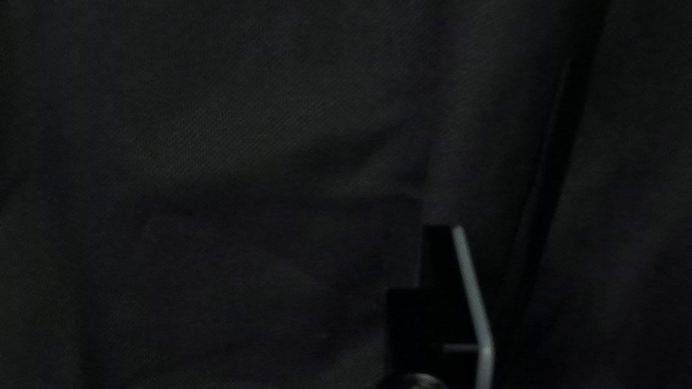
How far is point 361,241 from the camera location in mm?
200

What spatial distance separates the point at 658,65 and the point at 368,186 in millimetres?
74

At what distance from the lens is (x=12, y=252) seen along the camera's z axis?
20.2cm

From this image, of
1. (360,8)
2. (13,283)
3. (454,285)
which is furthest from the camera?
(13,283)

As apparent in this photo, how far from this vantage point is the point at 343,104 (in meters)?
0.189

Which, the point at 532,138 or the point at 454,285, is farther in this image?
the point at 532,138

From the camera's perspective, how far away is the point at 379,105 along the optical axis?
18.8 centimetres

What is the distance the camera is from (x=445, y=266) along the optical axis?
12.9cm

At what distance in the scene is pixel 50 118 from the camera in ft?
0.632

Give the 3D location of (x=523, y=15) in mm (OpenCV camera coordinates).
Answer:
(39, -39, 176)

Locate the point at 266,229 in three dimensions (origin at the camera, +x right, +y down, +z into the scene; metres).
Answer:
(-0.020, 0.009, 0.201)

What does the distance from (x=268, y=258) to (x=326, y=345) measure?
3.0cm

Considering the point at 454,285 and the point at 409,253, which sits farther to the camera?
the point at 409,253

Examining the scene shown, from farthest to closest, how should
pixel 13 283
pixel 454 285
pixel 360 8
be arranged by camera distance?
pixel 13 283 > pixel 360 8 > pixel 454 285

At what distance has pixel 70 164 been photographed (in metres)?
0.197

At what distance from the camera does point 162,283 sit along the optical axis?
207mm

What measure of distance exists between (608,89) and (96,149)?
12.6 centimetres

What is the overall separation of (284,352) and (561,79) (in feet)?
0.332

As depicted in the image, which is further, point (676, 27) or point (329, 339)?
point (329, 339)

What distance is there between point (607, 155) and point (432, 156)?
0.044 m

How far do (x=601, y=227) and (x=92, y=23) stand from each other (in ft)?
0.439

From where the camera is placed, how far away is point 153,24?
18.4cm

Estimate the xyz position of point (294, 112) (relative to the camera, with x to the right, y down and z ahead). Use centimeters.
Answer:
(-1.2, -1.9, 19.0)
